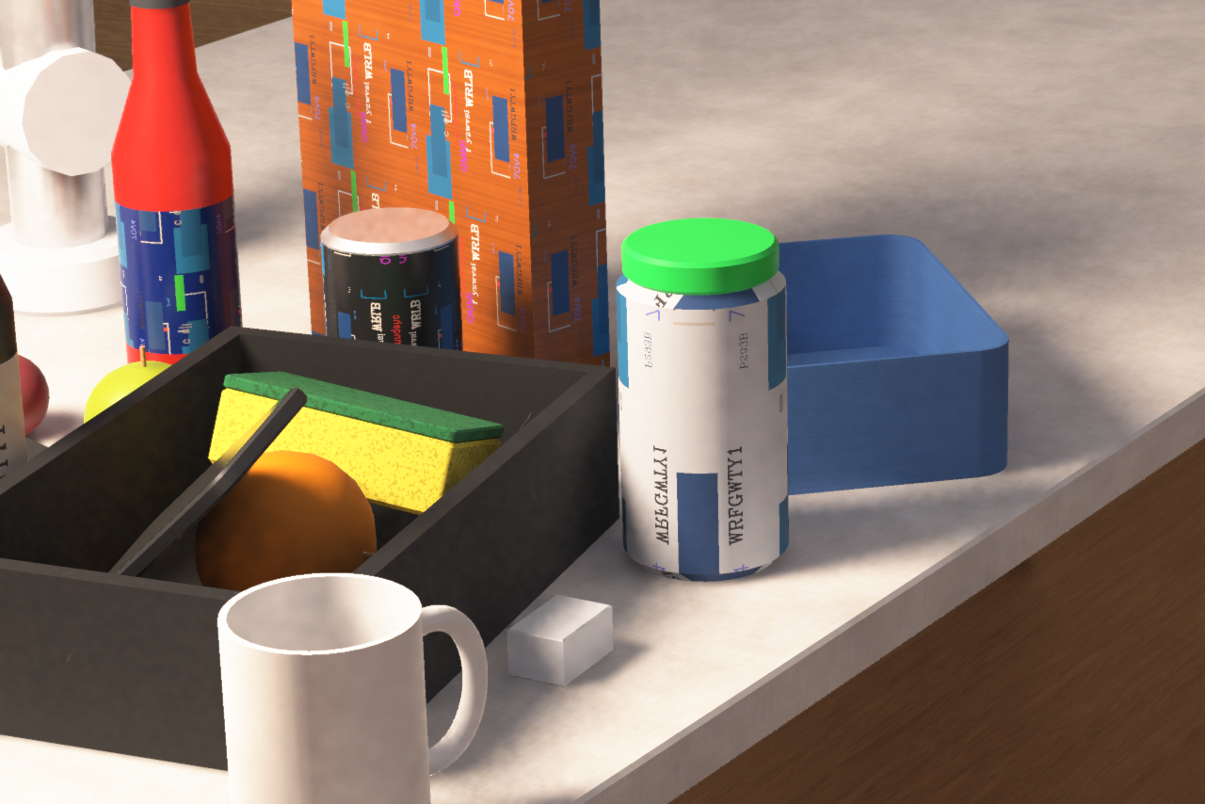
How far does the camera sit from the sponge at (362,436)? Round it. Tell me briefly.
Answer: Maybe 1.5 m.
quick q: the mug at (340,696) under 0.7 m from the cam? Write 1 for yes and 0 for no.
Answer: 0
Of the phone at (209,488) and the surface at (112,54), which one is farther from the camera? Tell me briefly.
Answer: The surface at (112,54), by depth.
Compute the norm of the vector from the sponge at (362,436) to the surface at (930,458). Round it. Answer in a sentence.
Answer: The distance is about 0.3 m.
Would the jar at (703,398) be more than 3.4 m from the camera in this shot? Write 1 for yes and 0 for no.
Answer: 0
